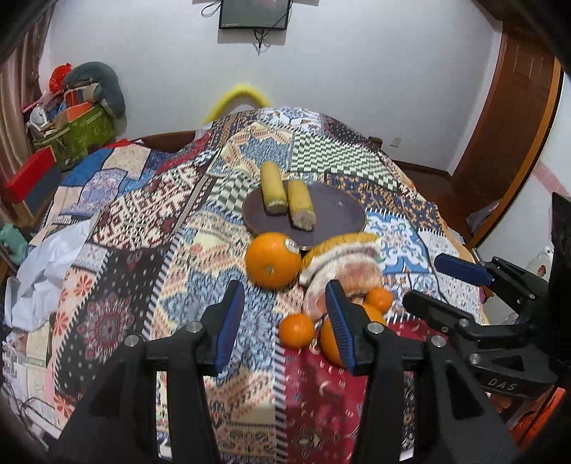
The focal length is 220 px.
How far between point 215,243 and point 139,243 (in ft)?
0.409

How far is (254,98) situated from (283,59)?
0.329 metres

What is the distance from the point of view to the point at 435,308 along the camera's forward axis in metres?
0.108

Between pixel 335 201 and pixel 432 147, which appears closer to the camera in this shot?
pixel 335 201

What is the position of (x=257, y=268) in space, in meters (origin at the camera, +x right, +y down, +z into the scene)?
(-0.031, 0.040, 0.229)

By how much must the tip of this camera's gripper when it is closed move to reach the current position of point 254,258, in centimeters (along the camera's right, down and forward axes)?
(-3.3, -0.5, 9.8)

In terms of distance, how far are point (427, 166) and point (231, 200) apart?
2202mm

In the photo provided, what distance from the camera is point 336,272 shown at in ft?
0.738

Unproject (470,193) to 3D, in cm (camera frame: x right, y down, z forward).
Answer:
(192.2, -38.5, 165.7)

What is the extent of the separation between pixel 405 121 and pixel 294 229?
5.706 feet

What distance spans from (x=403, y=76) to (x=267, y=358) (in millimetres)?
1811

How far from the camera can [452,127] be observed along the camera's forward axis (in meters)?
1.468

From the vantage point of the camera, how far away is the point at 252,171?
1.381 ft

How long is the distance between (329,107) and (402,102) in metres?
0.607

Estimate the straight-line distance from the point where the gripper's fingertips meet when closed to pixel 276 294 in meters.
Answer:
0.122

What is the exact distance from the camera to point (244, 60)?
103.3cm

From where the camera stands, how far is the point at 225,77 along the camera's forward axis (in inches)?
43.25

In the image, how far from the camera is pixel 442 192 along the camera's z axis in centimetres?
166.7

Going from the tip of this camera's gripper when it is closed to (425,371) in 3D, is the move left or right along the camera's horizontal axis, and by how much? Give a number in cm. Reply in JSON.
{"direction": "right", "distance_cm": 4.8}

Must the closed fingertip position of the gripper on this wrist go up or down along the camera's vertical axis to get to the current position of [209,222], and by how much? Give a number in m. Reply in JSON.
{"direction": "up", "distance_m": 0.046}

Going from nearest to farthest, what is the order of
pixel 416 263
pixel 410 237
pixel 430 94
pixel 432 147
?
pixel 416 263
pixel 410 237
pixel 430 94
pixel 432 147

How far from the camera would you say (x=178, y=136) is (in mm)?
775

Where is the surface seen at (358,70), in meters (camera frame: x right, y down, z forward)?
(0.487, -1.081, 1.138)

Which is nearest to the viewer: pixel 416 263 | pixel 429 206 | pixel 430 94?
pixel 416 263

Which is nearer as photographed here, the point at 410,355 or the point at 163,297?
the point at 410,355

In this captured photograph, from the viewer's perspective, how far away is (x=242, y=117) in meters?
0.604

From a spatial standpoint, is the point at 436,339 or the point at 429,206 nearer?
the point at 436,339
